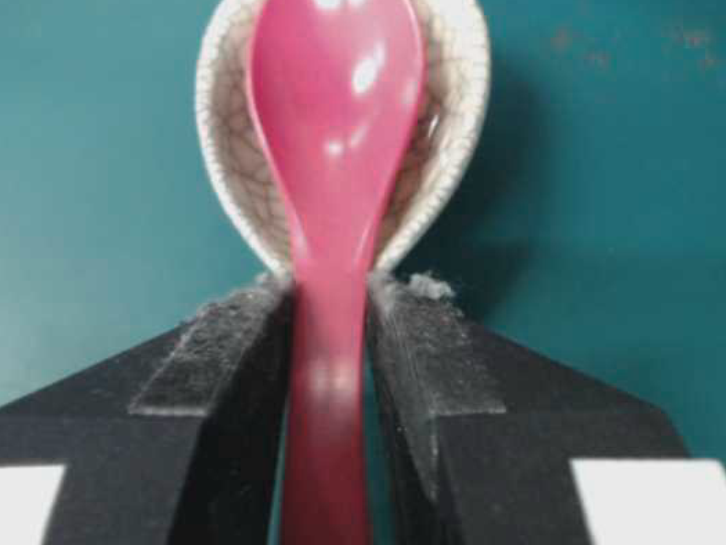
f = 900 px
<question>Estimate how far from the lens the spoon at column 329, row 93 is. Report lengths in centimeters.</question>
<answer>18.7cm</answer>
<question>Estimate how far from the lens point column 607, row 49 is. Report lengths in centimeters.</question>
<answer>21.7cm</answer>
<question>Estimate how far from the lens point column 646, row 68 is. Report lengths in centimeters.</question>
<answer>21.4cm</answer>
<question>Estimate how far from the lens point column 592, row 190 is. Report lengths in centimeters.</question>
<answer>19.9cm</answer>
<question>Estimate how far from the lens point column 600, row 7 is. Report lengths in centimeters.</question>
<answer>22.4cm</answer>
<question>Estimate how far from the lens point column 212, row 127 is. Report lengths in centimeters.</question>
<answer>18.2cm</answer>
